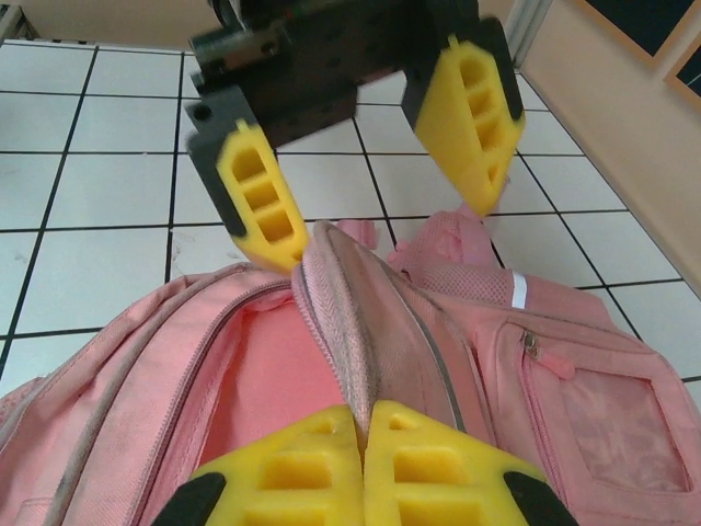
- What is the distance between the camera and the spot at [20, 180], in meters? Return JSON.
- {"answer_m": 0.38}
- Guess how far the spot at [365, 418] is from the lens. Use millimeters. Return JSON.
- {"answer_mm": 82}
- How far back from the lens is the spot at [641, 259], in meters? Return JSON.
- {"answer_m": 0.45}
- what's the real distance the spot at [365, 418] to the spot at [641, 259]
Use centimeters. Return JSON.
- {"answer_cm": 48}
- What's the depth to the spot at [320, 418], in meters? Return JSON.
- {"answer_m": 0.08}
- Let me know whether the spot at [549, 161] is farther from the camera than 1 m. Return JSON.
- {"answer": false}
